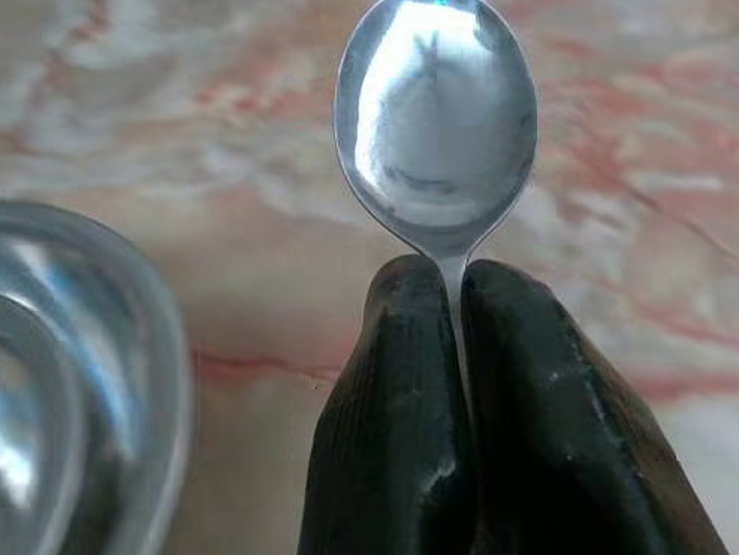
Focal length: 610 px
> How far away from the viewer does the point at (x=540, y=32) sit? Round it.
31 cm
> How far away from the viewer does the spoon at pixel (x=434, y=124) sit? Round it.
12 cm
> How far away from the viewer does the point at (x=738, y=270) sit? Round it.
19 cm
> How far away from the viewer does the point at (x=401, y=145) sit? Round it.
12 cm
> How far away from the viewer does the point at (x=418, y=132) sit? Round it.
12 cm
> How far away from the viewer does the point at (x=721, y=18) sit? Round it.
31 cm
